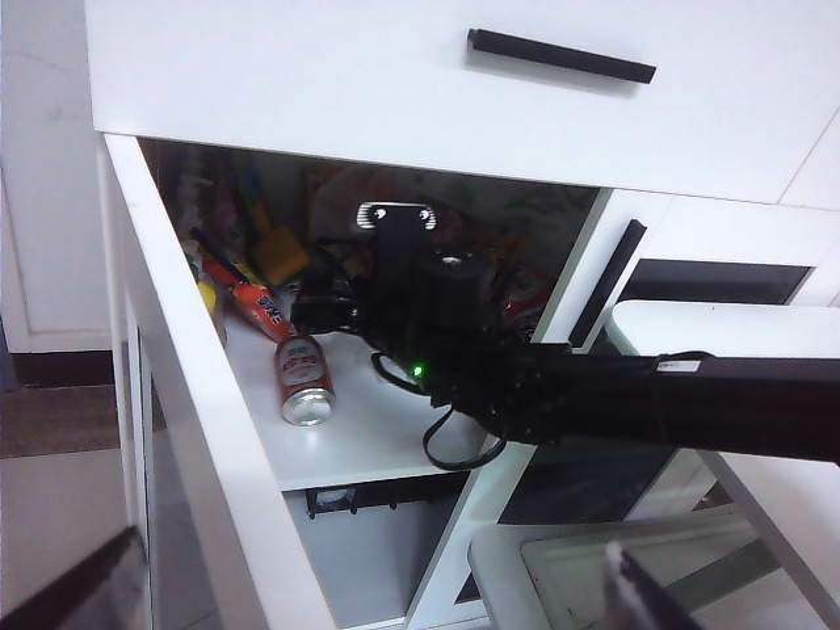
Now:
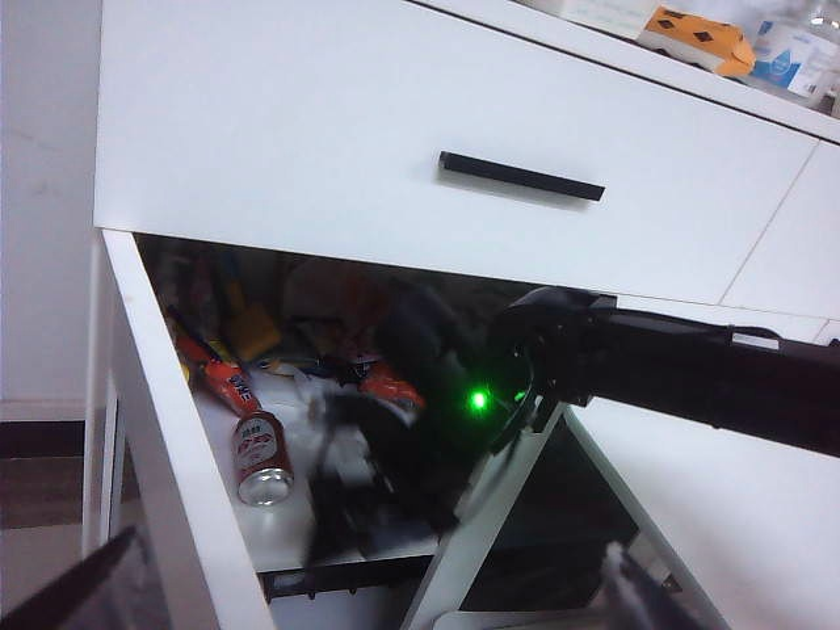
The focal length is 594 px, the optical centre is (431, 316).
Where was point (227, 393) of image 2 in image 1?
[257, 315]
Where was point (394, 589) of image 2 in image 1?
[433, 505]
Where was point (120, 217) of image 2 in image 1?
[123, 121]
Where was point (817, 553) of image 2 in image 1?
out of view
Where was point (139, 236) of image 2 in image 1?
[144, 141]
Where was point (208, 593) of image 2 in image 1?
[229, 511]
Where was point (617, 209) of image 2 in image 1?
[670, 91]
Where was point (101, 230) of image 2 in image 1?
[103, 134]
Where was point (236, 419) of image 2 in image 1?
[270, 341]
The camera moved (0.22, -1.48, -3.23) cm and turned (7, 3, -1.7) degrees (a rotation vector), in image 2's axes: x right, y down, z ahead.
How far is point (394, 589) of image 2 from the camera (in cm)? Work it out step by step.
In image 1: (433, 505)
Lens distortion: small
Without the rotation = (433, 505) rotated by (-7, -3, 1.7) degrees = (394, 588)
Parallax in y = 588 - 589 = -1 px, too small to triangulate
Estimated depth ≈ 118.3 cm
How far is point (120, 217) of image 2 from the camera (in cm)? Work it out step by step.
In image 1: (123, 121)
Lens distortion: small
Without the rotation = (123, 121) rotated by (-7, -3, 1.7) degrees = (98, 185)
Parallax in y = 185 - 217 = -32 px
Pixels from centre = 185 - 316 = -131 px
Depth = (focal length × move down - pixels from centre × move ahead) / parallax = (594 × (-1.48) - (-131) × (-3.23)) / (-32) = (-879.12 - 423.13) / (-32) = -1302.25 / (-32) = 40.7 cm
